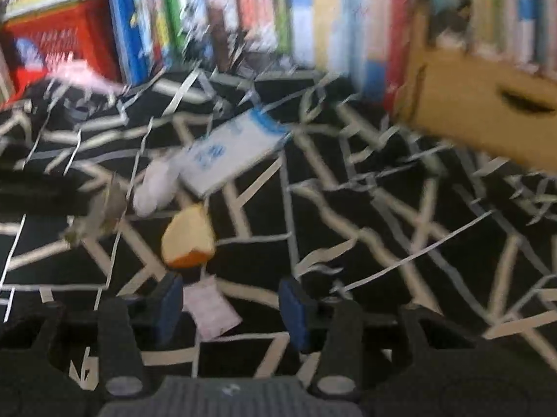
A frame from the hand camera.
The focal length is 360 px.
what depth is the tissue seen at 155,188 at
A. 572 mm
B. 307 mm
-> B
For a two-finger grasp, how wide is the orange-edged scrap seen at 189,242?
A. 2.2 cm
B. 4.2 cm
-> B
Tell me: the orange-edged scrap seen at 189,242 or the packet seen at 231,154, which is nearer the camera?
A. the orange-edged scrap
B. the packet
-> A
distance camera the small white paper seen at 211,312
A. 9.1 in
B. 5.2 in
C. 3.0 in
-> A
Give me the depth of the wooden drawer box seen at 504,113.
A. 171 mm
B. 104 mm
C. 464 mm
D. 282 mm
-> D
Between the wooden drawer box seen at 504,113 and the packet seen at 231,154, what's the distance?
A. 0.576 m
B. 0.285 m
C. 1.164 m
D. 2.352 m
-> B
